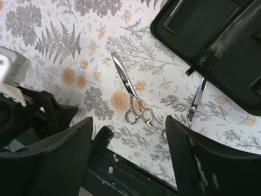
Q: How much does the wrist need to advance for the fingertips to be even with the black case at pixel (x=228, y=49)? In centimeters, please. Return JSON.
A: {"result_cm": 11.7}
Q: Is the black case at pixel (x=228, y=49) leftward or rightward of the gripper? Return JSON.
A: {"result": "right"}
